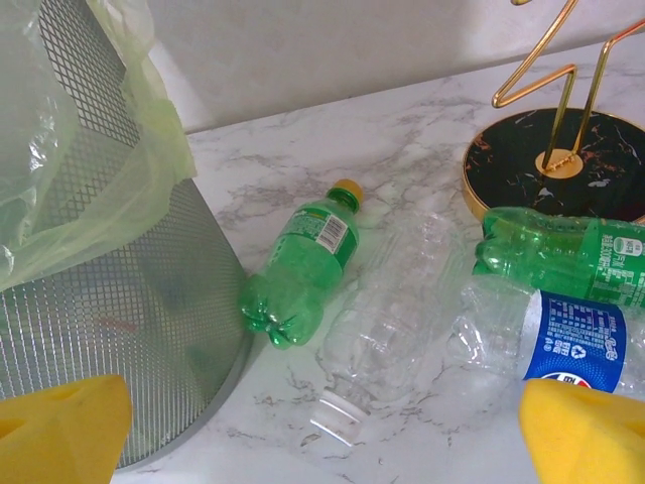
**Consider two statements: the blue-labelled bottle near (564, 338) is to the right of the orange-capped green bottle near (302, 267), and the blue-labelled bottle near (564, 338) is to the left of the orange-capped green bottle near (302, 267). Which statement holds, the first claim or the second claim?**
The first claim

**Tapping the orange-capped green bottle near (302, 267) on its right side as the camera sees it: will that move the orange-capped green bottle near (302, 267) away from the blue-labelled bottle near (564, 338)?**
Yes

